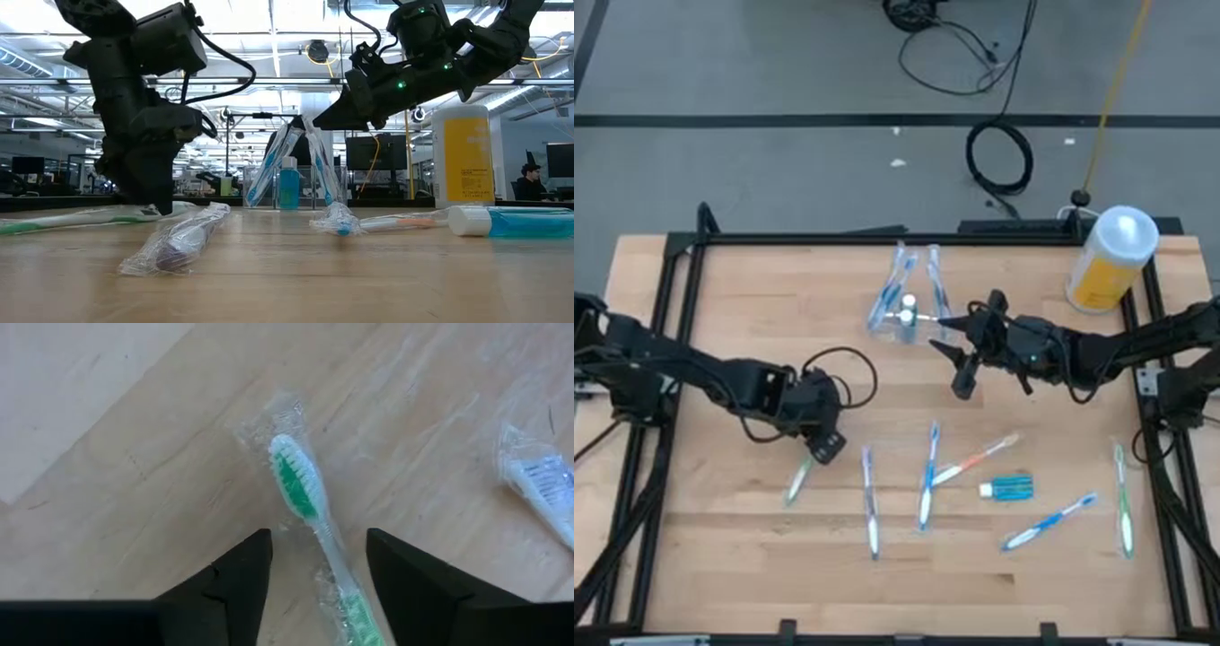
The end effector points straight at the green-bristled wrapped toothbrush at (x=301, y=489) after shifting 0.3 inches left and 1.0 inches up.
